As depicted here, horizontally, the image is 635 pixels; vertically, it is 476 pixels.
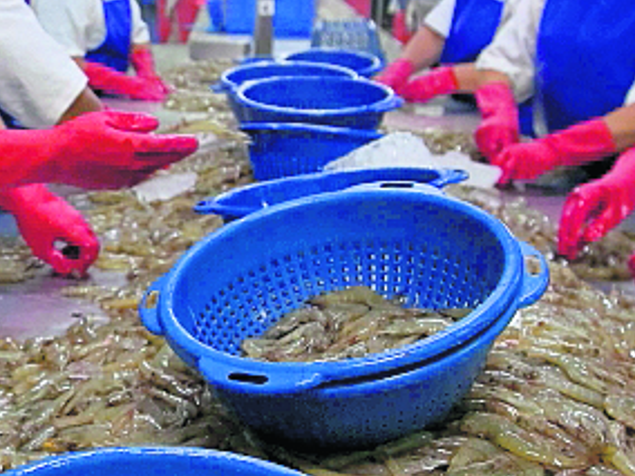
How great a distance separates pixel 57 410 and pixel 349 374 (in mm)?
666

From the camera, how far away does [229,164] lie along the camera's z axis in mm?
3780

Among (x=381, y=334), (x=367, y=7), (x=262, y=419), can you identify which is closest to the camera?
(x=262, y=419)

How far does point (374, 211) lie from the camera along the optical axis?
82.0 inches

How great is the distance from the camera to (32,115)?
10.9 ft

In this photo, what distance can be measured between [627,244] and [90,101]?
1.80 m

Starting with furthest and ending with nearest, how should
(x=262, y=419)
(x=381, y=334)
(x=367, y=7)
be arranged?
(x=367, y=7) → (x=381, y=334) → (x=262, y=419)

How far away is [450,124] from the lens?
5499 millimetres

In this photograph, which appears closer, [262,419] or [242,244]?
[262,419]

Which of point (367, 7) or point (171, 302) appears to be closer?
point (171, 302)

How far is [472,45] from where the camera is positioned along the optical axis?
6524 mm

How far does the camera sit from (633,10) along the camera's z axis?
4.39 metres

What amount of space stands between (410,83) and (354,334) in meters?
4.02

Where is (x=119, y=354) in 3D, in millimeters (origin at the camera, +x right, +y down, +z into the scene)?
(-437, 255, 2101)

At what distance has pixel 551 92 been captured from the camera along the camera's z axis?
16.1 feet

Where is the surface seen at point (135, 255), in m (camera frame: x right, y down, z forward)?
(-0.55, 0.06, 2.87)

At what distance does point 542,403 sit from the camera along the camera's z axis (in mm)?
1836

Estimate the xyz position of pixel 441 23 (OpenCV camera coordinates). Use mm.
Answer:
(740, -1434, 6815)

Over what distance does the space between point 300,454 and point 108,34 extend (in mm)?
5570

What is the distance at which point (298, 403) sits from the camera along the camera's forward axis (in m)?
1.53

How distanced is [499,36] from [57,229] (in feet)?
10.9

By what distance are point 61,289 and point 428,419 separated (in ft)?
4.17
